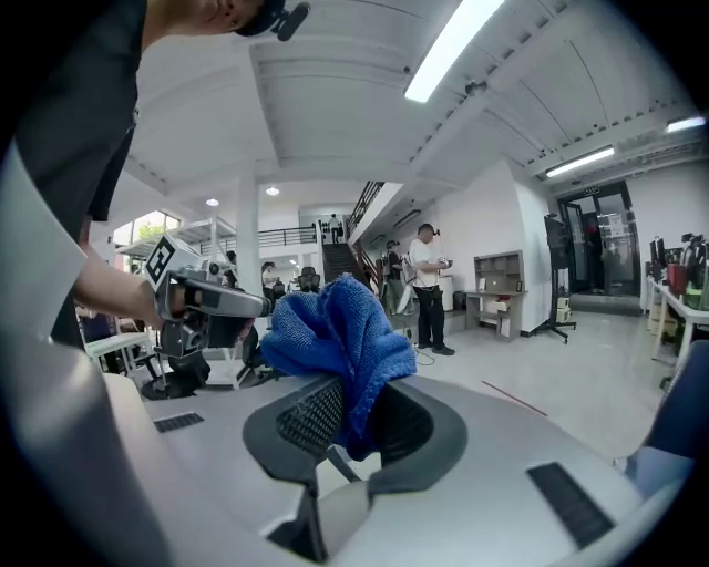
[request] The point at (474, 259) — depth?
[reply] Around 108.9 inches.
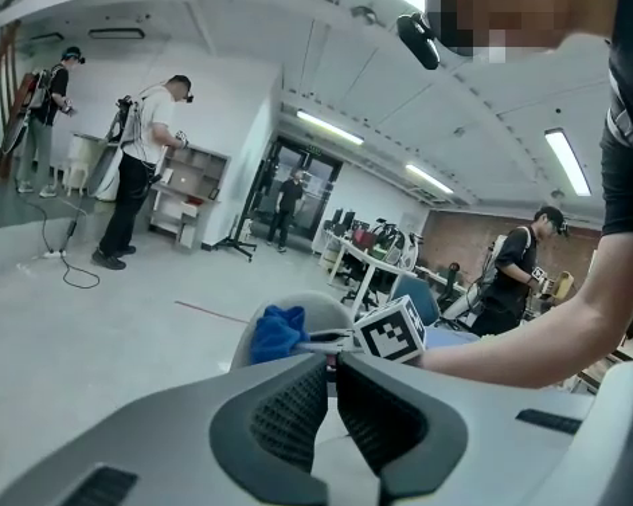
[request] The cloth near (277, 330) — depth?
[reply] Around 10.5 inches.
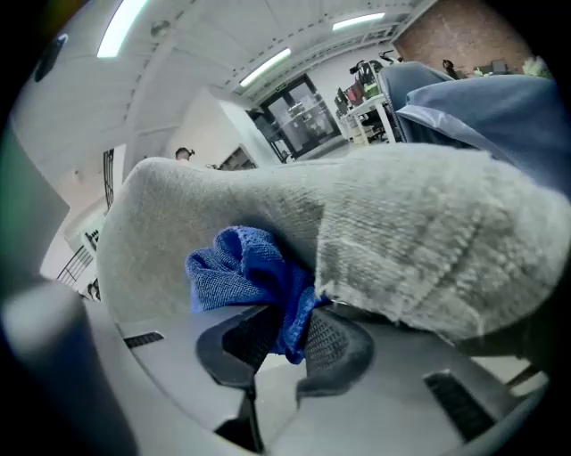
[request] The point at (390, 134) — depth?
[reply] Around 41.6 inches.
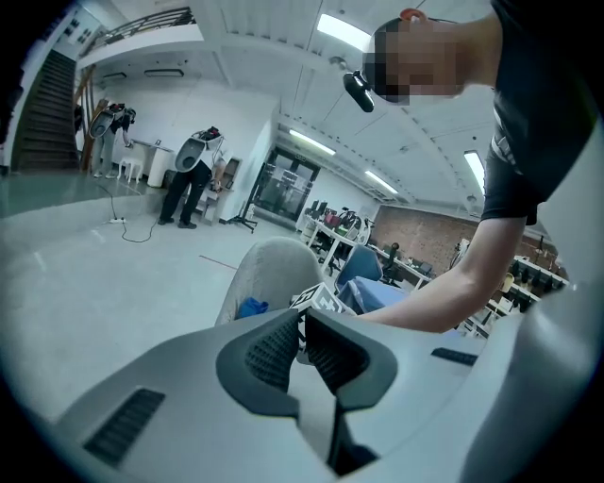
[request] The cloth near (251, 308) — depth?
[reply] Around 11.2 inches.
